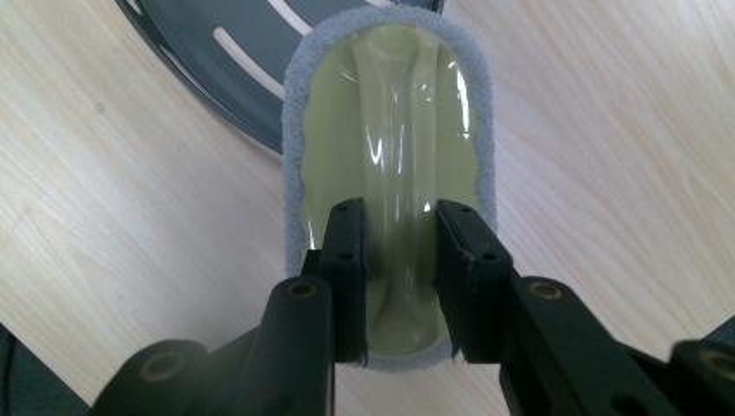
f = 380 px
I'd like the distance from the camera to the spot at pixel (363, 179). Answer: The depth at the spot at pixel (363, 179) is 10.6 cm.
Where along the depth axis is the spot at pixel (299, 158), counting from the camera? Answer: The depth at the spot at pixel (299, 158) is 12.7 cm.
Guess how far the spot at pixel (734, 144) is from the lens. Answer: Relative to the camera, the spot at pixel (734, 144) sits at a depth of 26.0 cm.
What's the camera's distance to the spot at pixel (200, 290)? Answer: From the lens, the spot at pixel (200, 290) is about 25.9 cm away.
